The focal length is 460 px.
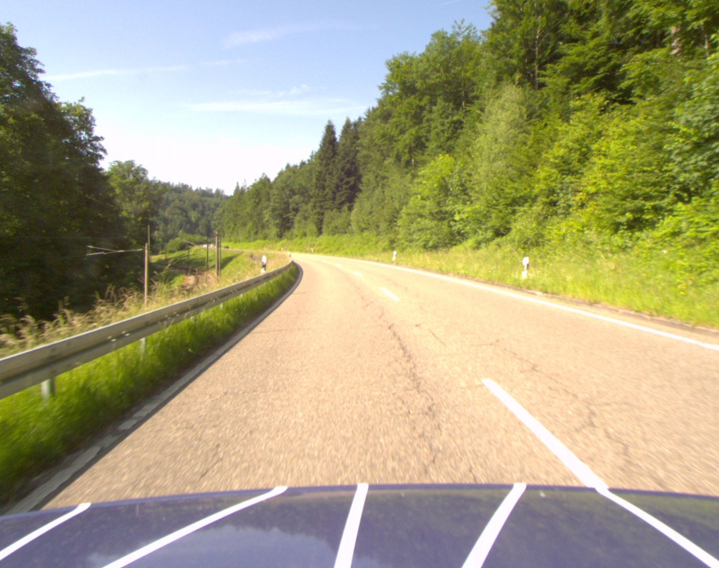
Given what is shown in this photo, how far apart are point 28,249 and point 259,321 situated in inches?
1345

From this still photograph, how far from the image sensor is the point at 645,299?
9720 millimetres

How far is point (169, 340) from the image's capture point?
7232mm

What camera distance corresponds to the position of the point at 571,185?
63.7 feet

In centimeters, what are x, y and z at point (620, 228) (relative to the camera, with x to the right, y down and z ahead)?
(826, -178, 1449)

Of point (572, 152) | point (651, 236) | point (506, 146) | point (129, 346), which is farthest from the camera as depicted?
point (506, 146)

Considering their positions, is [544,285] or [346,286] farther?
[346,286]

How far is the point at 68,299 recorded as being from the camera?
38.7 metres

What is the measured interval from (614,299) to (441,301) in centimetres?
450

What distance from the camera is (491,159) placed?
28468 mm

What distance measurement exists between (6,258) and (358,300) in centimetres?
3515

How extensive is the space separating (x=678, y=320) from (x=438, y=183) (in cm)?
2924

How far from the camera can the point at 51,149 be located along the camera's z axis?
41.3 metres

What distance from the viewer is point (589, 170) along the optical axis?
18355 mm

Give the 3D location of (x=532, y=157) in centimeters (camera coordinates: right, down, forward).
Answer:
(917, -670, 2403)

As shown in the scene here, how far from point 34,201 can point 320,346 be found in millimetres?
32767

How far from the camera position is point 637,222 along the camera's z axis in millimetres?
13605

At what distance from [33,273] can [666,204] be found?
41758 millimetres

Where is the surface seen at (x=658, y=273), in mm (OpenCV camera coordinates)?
(7364, -279, 11353)

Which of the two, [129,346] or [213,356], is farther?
[213,356]

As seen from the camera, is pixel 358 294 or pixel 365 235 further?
pixel 365 235

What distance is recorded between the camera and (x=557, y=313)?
10.5 meters

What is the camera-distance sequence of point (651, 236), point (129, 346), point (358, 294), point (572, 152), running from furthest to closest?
point (572, 152) > point (358, 294) > point (651, 236) > point (129, 346)
